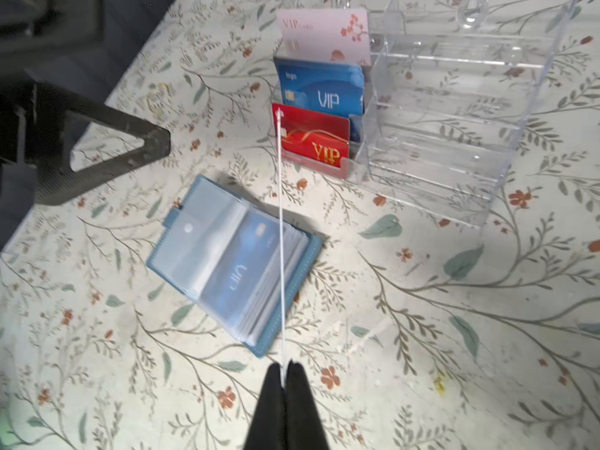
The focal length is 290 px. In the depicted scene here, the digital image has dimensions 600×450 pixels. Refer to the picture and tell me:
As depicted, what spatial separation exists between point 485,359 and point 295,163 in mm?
214

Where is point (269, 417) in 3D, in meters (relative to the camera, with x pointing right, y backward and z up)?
(-0.008, -0.072, -0.043)

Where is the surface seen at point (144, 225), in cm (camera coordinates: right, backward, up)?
(-19.3, -35.5, 0.0)

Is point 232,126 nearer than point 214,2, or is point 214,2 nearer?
point 232,126

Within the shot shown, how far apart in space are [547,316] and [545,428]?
57 millimetres

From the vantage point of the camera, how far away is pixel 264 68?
0.38 m

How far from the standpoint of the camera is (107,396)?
0.932 ft

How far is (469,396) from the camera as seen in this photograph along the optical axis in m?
0.19

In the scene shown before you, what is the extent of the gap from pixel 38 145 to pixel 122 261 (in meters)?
0.22

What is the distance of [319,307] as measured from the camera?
241mm

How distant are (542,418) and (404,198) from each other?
0.492 feet

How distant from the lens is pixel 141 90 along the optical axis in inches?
18.98

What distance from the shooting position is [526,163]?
22.4 cm

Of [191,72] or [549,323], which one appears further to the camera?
[191,72]

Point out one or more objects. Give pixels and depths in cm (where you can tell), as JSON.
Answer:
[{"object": "pink card", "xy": [323, 32], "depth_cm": 23.3}, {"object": "clear acrylic box", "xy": [472, 139]}, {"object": "red VIP card", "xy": [311, 137], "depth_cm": 26.9}]

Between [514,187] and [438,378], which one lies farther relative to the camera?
[514,187]

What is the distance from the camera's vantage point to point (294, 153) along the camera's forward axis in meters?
0.29

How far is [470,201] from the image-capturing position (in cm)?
22.8
